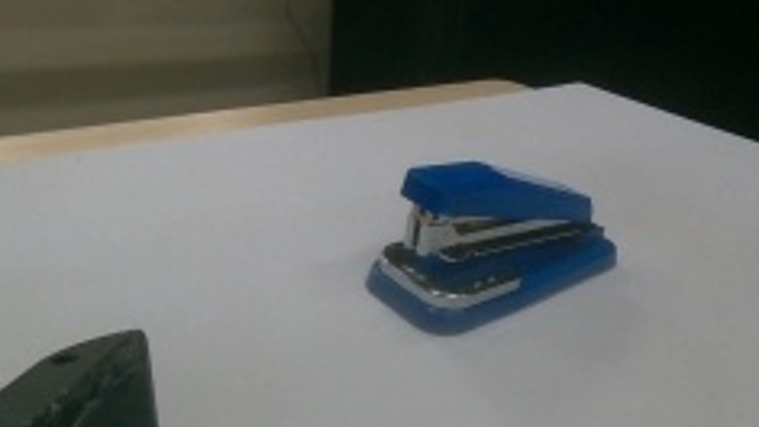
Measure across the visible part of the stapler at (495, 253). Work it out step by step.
Actual size ≈ 6.9 cm
Edges: (476, 324), (518, 174)
Size in pixels = √((518 - 476)² + (324 - 174)²) = 156 px
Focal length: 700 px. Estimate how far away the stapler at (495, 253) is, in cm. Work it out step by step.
Depth = focal length × actual size / size in pixels = 700 × 6.9 / 156 = 31.0 cm
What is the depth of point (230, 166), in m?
0.42
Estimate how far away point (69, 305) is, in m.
0.28
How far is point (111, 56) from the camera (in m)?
1.48
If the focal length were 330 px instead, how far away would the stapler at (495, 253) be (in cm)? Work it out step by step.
Depth = focal length × actual size / size in pixels = 330 × 6.9 / 156 = 14.6 cm
